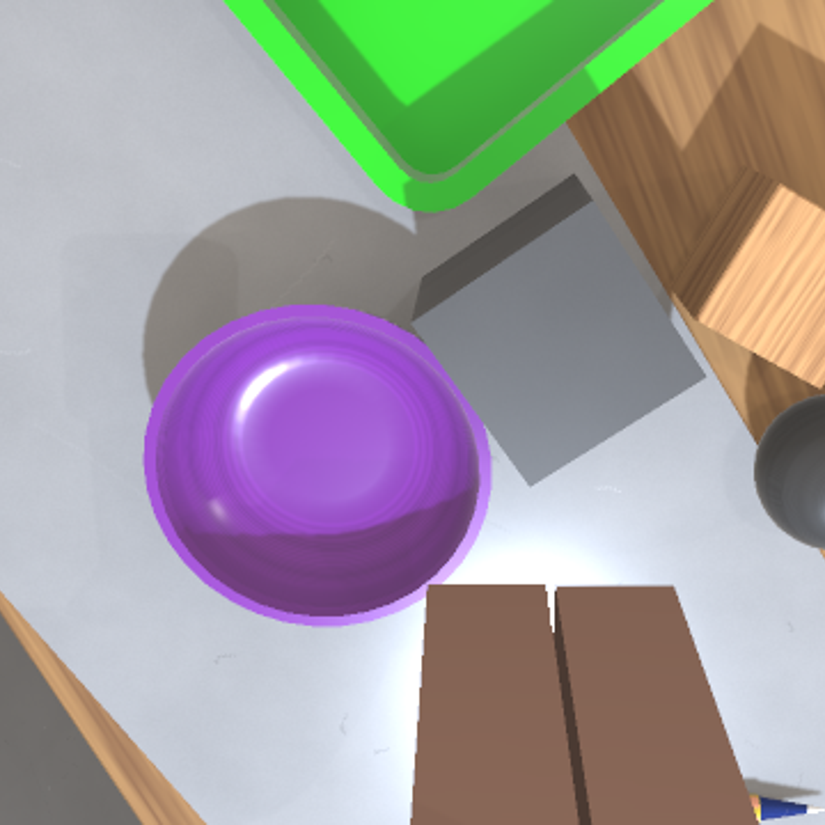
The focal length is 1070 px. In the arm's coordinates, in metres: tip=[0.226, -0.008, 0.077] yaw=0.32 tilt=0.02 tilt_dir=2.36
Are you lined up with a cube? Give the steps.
Cube: pixel (784, 276)
Where the gripper would land: (516, 358)
Offset right in the picture ≈ 0.060 m
Offset up in the picture ≈ 0.016 m
Picture right, in the arm's axes = (cos(yaw), sin(yaw)) = (cos(0.32), sin(0.32)) = (0.949, 0.315)
Picture up, in the arm's axes = (-sin(yaw), cos(yaw)) = (-0.315, 0.949)
Move = offset right · picture right + offset up · picture up = 0.060 · (0.949, 0.315) + 0.016 · (-0.315, 0.949) = (0.052, 0.034) m
Target = tip + move = (0.226, -0.008) + (0.052, 0.034) = (0.278, 0.026) m
Length of the move = √(0.052² + 0.034²) = 0.062 m
Lined up (within 0.02 m)? 0.062 ≥ 0.02, so no
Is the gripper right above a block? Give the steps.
Block: pixel (553, 333)
Where the gripper would land: (516, 358)
Offset right in the picture ≈ 0.007 m
Offset up in the picture ≈ 0.006 m
Picture right, in the arm's axes = (cos(yaw), sin(yaw)) = (cos(0.32), sin(0.32)) = (0.949, 0.315)
Picture up, in the arm's axes = (-sin(yaw), cos(yaw)) = (-0.315, 0.949)
Move = offset right · picture right + offset up · picture up = 0.007 · (0.949, 0.315) + 0.006 · (-0.315, 0.949) = (0.005, 0.008) m
Target = tip + move = (0.226, -0.008) + (0.005, 0.008) = (0.231, 0.000) m
Length of the move = √(0.005² + 0.008²) = 0.009 m
Lined up (within 0.02 m)? 0.009 < 0.02, so yes
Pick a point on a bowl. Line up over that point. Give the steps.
Bowl: pixel (317, 466)
Where the gripper would land: (516, 358)
Offset right in the picture ≈ -0.051 m
Offset up in the picture ≈ -0.044 m
Picture right, in the arm's axes = (cos(yaw), sin(yaw)) = (cos(0.32), sin(0.32)) = (0.949, 0.315)
Picture up, in the arm's axes = (-sin(yaw), cos(yaw)) = (-0.315, 0.949)
Move = offset right · picture right + offset up · picture up = -0.051 · (0.949, 0.315) + (-0.044) · (-0.315, 0.949) = (-0.035, -0.058) m
Target = tip + move = (0.226, -0.008) + (-0.035, -0.058) = (0.191, -0.066) m
Length of the move = √((-0.035)² + (-0.058)²) = 0.068 m
Lined up before moving (within 0.02 m)? 0.068 ≥ 0.02, so no
